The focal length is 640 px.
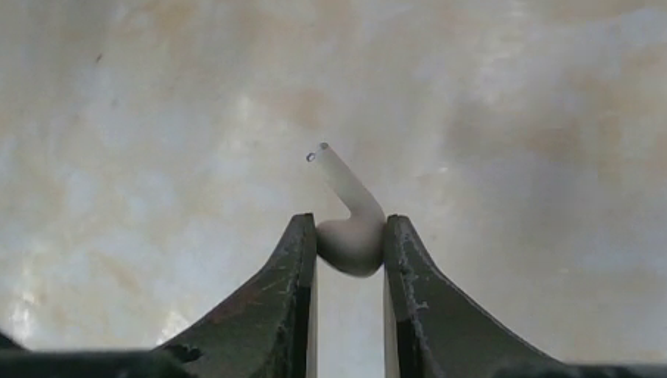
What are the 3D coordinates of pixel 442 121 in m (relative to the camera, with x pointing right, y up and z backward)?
(0.035, 0.022, -0.201)

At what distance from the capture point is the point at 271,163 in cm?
23.2

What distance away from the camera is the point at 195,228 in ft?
0.833

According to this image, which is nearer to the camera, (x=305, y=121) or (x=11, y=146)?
(x=305, y=121)

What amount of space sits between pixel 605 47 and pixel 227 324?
141 mm

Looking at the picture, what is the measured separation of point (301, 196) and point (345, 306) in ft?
0.140

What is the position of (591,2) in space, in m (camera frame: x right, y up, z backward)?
(0.074, 0.054, -0.175)

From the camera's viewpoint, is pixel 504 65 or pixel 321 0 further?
pixel 321 0

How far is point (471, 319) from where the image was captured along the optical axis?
0.287 feet

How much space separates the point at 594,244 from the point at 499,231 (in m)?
0.029

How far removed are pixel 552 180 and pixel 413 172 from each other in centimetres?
4.5

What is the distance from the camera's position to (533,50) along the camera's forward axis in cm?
18.5

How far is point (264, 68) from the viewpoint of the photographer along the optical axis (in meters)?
0.225

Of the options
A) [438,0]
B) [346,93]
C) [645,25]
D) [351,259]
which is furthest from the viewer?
[346,93]

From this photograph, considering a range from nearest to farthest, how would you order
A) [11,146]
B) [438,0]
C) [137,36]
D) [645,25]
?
[645,25], [438,0], [137,36], [11,146]

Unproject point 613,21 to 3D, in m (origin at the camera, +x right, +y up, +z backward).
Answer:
(0.080, 0.048, -0.173)

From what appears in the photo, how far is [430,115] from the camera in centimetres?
20.3

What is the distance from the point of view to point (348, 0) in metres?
0.206

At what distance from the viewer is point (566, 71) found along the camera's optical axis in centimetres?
18.2

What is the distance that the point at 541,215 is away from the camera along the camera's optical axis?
0.195 m

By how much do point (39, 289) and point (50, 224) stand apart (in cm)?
3.4

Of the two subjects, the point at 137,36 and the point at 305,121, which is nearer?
the point at 305,121

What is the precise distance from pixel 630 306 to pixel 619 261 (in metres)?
0.015
